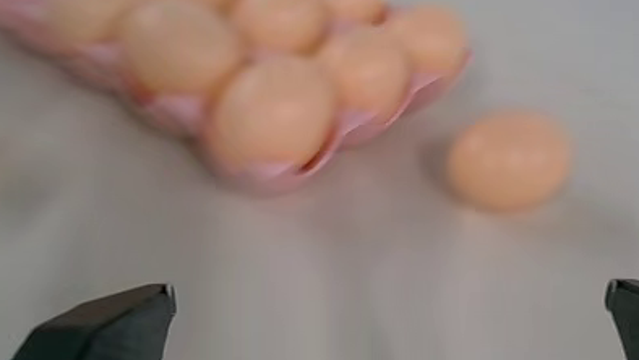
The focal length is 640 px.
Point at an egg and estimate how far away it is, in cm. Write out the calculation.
Pixel: (510, 161)
Opposite edges: (448, 161), (571, 161)
Size in pixels = 571 − 448 = 123 px
True size ≈ 4.4 cm
Distance from the camera = focal length × true size ÷ size in pixels = 640 × 4.4 ÷ 123 = 22.9 cm
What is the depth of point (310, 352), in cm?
19.1
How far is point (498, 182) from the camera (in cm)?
22.4
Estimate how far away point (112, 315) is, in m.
0.081
